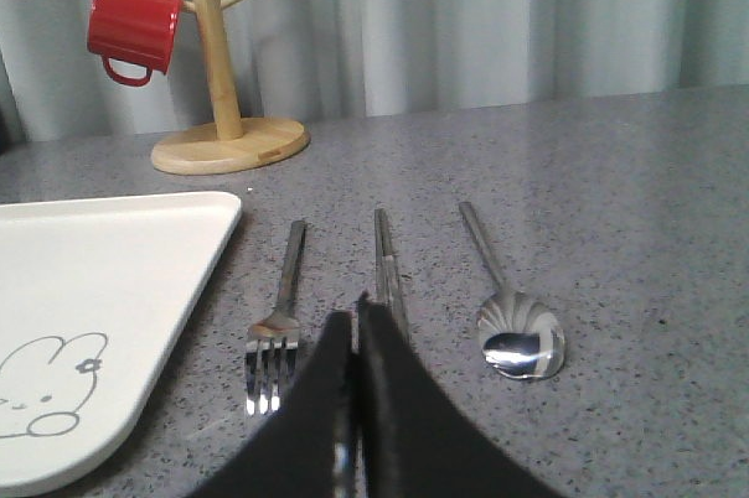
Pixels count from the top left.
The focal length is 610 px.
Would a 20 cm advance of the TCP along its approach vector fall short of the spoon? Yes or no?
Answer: No
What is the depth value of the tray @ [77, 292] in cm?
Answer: 35.3 cm
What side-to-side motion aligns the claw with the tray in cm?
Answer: 16.0 cm to the left
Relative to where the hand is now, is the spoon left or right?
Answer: Right
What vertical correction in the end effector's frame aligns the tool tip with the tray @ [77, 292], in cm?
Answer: 11.0 cm down
